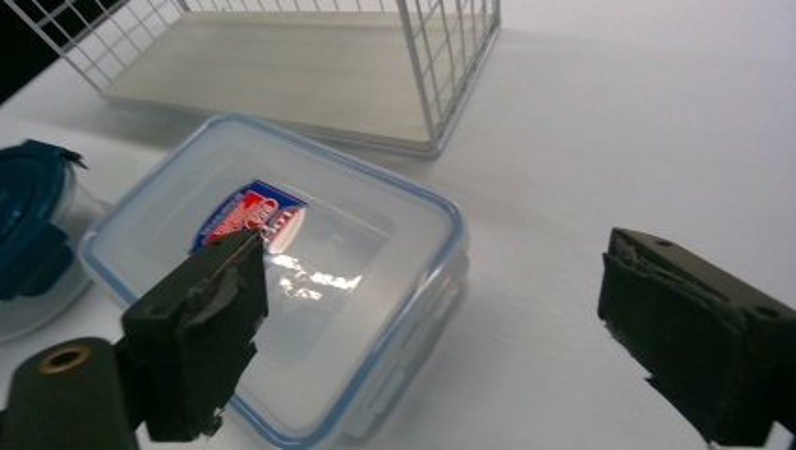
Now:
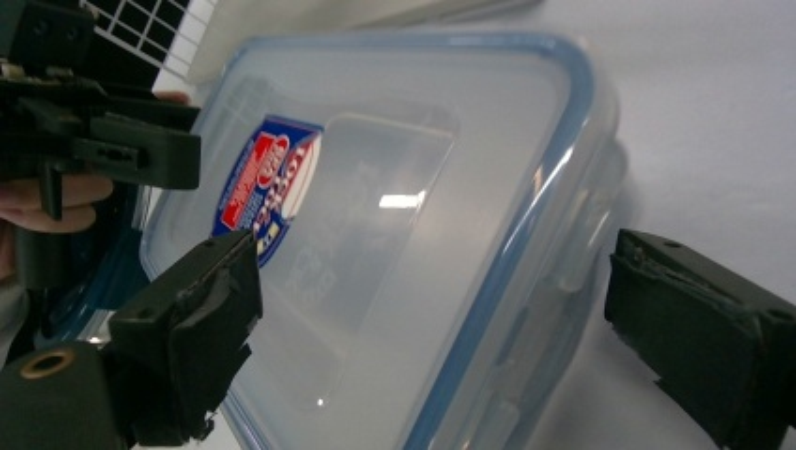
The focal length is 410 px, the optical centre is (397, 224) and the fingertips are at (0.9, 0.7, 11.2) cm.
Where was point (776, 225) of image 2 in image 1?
[523, 314]
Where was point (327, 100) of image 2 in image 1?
[308, 187]
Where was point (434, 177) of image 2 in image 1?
[376, 257]
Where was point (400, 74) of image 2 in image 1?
[364, 191]
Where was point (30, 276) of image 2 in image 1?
out of view
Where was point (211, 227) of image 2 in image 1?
[190, 245]
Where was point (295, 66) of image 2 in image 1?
[283, 153]
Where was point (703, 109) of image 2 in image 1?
[504, 248]
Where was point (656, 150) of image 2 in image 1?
[480, 264]
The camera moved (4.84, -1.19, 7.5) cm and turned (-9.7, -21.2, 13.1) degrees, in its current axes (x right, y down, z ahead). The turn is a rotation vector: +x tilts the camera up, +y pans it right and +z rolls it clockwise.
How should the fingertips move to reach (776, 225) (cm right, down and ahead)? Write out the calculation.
Same point in image 1: (523, 314)
Lens distortion: small
With the camera's turn undone = (523, 314) rotated by (9.7, 21.2, -13.1) degrees = (729, 198)
Disparity in x = 729 - 776 = -47 px
Pixels from centre = 729 - 397 = 332 px
Depth = (focal length * move right - pixels from centre * move ahead) / disparity = (410 * 4.84 - 332 * 7.5) / (-47) = (1984.4 - 2490) / (-47) = -505.6 / (-47) = 10.8 cm
Right of the camera = (x - centre x) * depth / focal length = (776 - 397) * 10.8 / 410 = 10.0 cm
Down from the camera = (y - centre y) * depth / focal length = (225 - 224) * 10.8 / 410 = 0.0 cm
From the fingertips = (right, down, depth) - fingertips = (10.0, 0.0, 10.8) - (0.9, 0.7, 11.2) = (9.1, -0.7, -0.4) cm
Between the fingers? no
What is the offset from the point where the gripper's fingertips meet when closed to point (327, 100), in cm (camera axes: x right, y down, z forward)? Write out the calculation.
Same point in image 1: (308, 187)
Lens distortion: small
With the camera's turn undone = (308, 187) rotated by (9.7, 21.2, -13.1) degrees = (446, 120)
Disparity in x = 446 - 327 = 119 px
Pixels from centre = 446 - 397 = 49 px
Depth = (focal length * move right - pixels from centre * move ahead) / disparity = (410 * 4.84 - 49 * 7.5) / 119 = (1984.4 - 367.5) / 119 = 1616.9 / 119 = 13.6 cm
Right of the camera = (x - centre x) * depth / focal length = (327 - 397) * 13.6 / 410 = -2.3 cm
Down from the camera = (y - centre y) * depth / focal length = (100 - 224) * 13.6 / 410 = -4.1 cm
From the fingertips = (right, down, depth) - fingertips = (-2.3, -4.1, 13.6) - (0.9, 0.7, 11.2) = (-3.2, -4.8, 2.4) cm
Between the fingers? no
